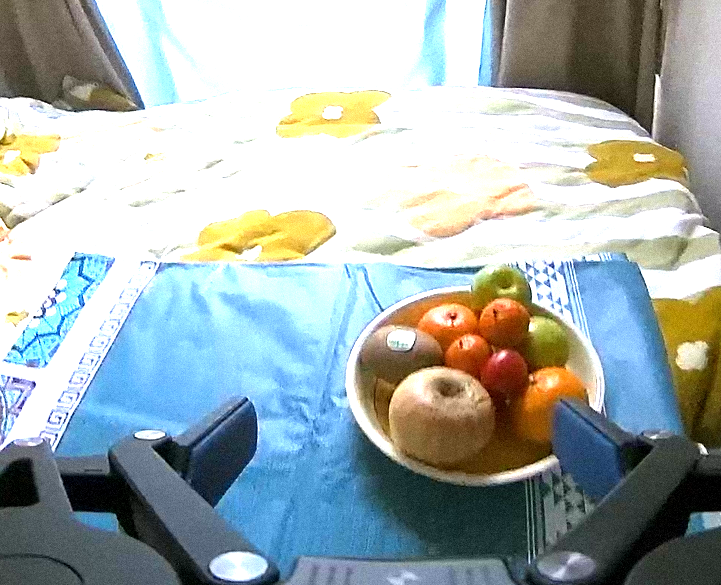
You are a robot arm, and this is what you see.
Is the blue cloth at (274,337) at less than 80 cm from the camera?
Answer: Yes.
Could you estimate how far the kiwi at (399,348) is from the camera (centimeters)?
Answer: 41.4 cm.
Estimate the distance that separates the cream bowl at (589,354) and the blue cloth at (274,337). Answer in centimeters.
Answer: 28.1 cm.
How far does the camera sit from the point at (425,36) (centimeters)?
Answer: 160.5 cm.
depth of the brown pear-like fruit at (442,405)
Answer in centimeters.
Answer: 35.6 cm.
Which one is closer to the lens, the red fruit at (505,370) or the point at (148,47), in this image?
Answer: The red fruit at (505,370).
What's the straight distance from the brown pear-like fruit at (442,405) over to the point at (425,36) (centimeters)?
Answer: 153.0 cm.
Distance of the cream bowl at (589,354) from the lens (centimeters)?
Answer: 42.0 cm.
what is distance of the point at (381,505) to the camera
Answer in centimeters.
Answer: 37.3 cm.
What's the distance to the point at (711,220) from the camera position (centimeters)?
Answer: 114.4 cm.
